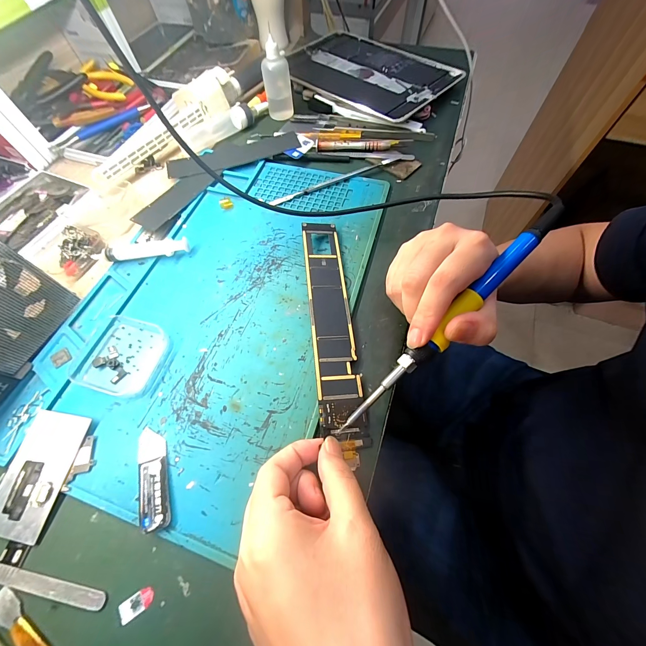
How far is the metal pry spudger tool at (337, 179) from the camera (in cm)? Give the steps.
Edges: (271, 204), (399, 157)
Real span parallel to the image plane ≈ 16.0 cm
Apparent span = √((399 − 271)² + (204 − 157)²) = 136 px
Focal length ≈ 290 px
Distance = focal length × real span ÷ apparent span = 290 × 16.0 ÷ 136 = 34.1 cm
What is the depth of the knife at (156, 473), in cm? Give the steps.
Edges: (149, 428), (153, 532)
Real span parallel to the image plane ≈ 7.4 cm
Apparent span = √((153 − 149)² + (532 − 428)²) = 104 px
Distance = focal length × real span ÷ apparent span = 290 × 7.4 ÷ 104 = 20.6 cm
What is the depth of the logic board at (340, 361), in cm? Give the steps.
Edges: (319, 223), (351, 467)
Real span parallel to the image plane ≈ 21.3 cm
Apparent span = √((351 − 319)² + (467 − 223)²) = 246 px
Distance = focal length × real span ÷ apparent span = 290 × 21.3 ÷ 246 = 25.1 cm
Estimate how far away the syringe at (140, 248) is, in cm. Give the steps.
Edges: (91, 255), (189, 246)
Real span parallel to the image plane ≈ 10.1 cm
Apparent span = √((189 − 91)² + (255 − 246)²) = 98 px
Distance = focal length × real span ÷ apparent span = 290 × 10.1 ÷ 98 = 29.9 cm
